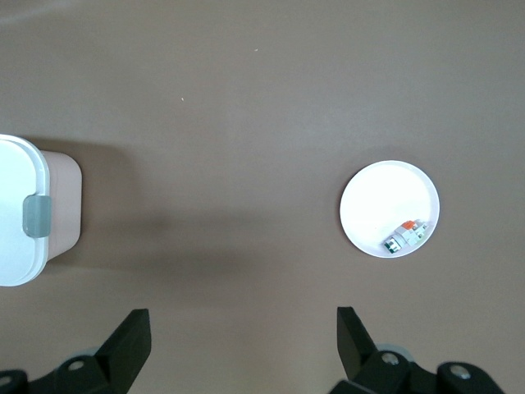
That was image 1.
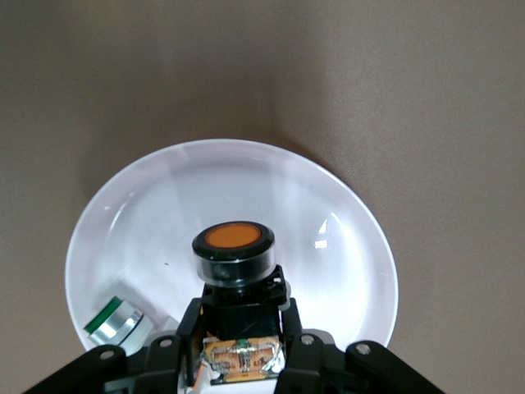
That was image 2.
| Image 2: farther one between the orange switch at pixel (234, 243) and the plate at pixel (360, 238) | The plate. |
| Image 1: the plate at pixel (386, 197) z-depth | 60 cm. |
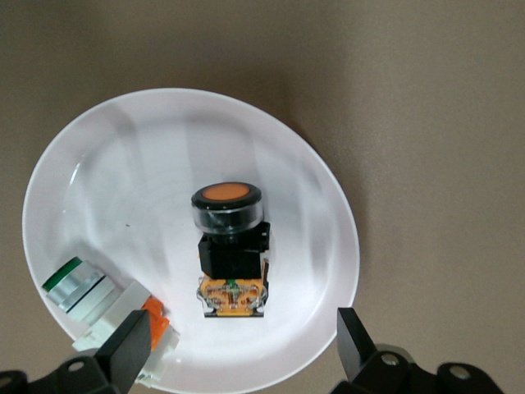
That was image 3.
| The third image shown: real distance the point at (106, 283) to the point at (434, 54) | 21 cm. |
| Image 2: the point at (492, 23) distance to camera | 15 cm. |
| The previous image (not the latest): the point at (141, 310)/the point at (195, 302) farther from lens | The point at (141, 310). |
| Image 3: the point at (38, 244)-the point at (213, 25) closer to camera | The point at (213, 25). |
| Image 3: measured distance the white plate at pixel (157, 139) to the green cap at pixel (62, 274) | 9 cm. |
